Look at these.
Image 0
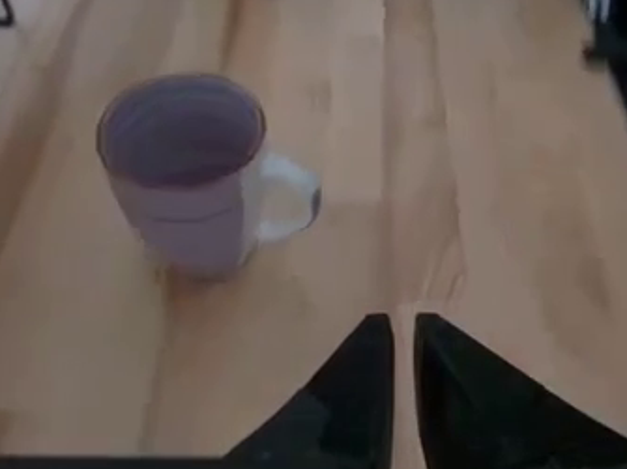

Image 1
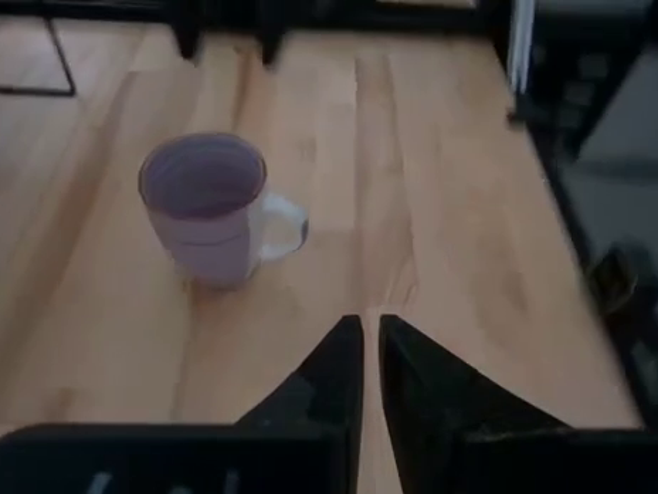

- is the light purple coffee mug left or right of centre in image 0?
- left
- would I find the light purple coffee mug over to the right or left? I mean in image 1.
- left
